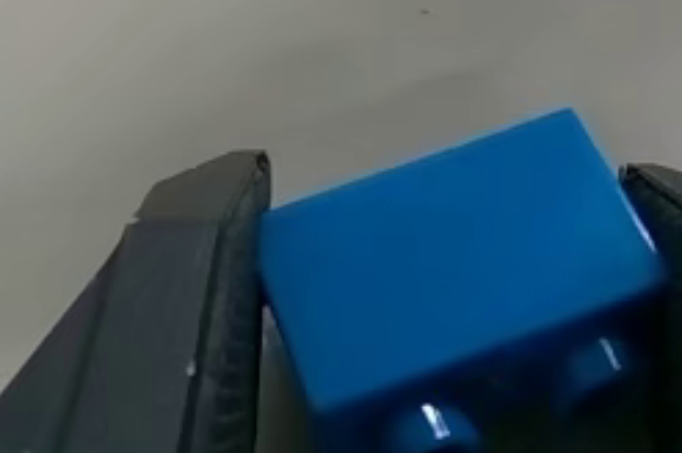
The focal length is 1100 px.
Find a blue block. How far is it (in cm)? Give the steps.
Pixel: (456, 285)
Opposite edges: (295, 366), (652, 242)
Span in the image = sqrt((652 - 295)^2 + (366 - 242)^2) = 378 px
Actual span: about 3.1 cm
Depth = focal length * actual span / span in the image = 1100 * 3.1 / 378 = 9.0 cm
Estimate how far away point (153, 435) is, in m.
0.06
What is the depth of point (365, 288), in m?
0.09
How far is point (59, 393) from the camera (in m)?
0.07
